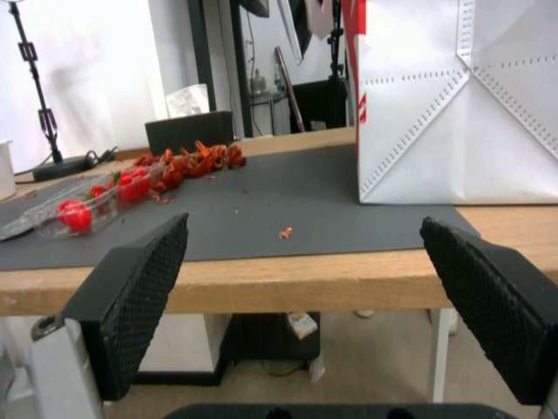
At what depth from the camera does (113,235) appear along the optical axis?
336 millimetres

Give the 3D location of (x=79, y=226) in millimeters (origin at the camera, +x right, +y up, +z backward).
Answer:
(-244, -13, -340)

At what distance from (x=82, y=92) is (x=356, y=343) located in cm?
125.9

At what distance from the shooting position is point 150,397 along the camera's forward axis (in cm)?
113.6

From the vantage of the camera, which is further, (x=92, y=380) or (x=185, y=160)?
(x=185, y=160)

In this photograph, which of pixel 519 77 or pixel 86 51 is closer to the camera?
pixel 519 77

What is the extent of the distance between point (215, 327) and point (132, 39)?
843mm

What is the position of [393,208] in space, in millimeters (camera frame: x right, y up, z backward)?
(114, 3, -283)

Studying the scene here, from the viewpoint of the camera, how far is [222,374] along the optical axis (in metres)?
1.186

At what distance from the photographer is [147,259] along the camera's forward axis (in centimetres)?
8.6

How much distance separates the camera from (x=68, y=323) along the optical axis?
6.6 centimetres

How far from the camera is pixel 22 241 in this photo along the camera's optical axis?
1.189ft

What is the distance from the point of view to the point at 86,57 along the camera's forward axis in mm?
876

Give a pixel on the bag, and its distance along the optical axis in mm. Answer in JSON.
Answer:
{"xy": [465, 105], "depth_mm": 252}

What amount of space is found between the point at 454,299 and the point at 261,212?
0.801 feet

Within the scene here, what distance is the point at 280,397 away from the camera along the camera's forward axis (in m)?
1.070

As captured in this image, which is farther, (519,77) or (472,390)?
(472,390)

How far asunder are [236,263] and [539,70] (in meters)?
0.275
